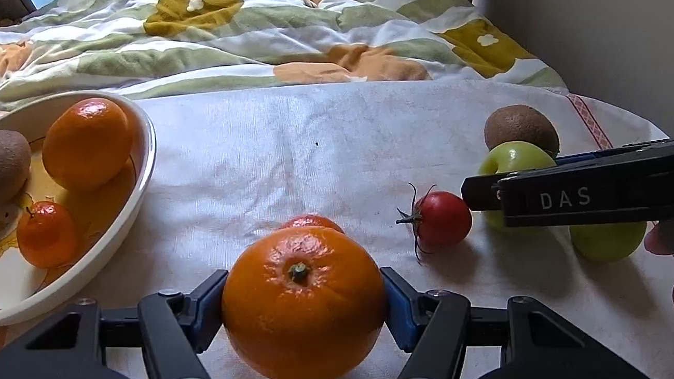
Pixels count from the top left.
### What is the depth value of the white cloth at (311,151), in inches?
Around 10 inches.

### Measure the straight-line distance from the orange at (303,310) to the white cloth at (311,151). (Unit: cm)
It comes to 16 centimeters.

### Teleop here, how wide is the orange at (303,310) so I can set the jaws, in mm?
About 54 millimeters.

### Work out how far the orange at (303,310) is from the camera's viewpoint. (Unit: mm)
About 108 millimeters.

